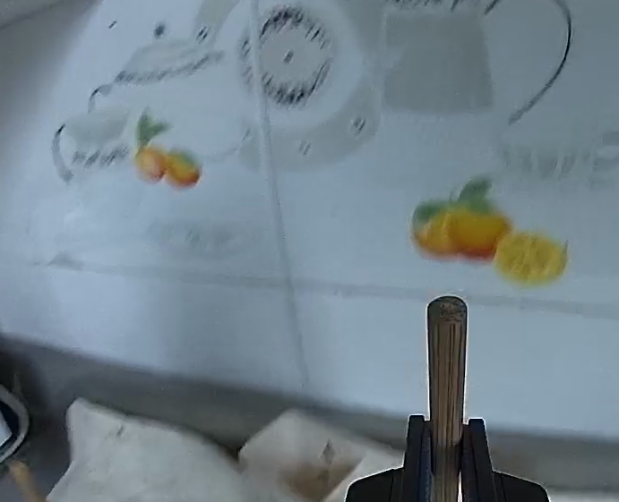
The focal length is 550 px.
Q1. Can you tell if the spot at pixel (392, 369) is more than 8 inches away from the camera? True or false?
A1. true

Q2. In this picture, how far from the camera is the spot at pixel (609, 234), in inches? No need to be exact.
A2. 12 inches

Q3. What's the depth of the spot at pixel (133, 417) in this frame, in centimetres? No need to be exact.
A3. 53 centimetres

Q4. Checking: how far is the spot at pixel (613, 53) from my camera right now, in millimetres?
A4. 255 millimetres

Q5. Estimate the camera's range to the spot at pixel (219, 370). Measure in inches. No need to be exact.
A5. 19 inches

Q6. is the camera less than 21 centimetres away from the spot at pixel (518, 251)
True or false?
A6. false

